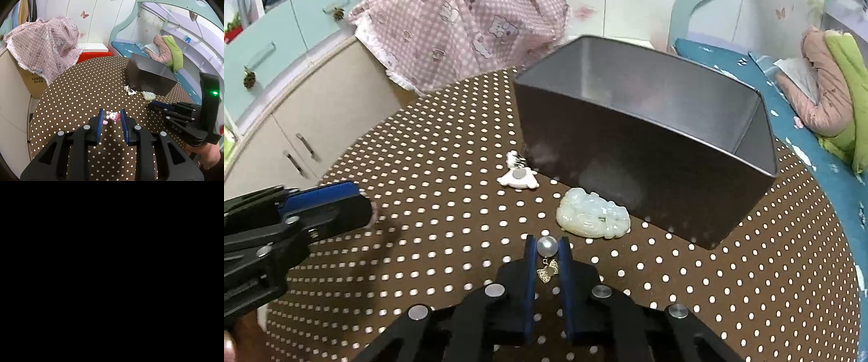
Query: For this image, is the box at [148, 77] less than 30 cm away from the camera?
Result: Yes.
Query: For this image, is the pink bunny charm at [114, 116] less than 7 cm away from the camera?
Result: No.
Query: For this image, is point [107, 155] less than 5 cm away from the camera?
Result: No.
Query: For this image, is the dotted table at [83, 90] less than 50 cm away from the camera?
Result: Yes.
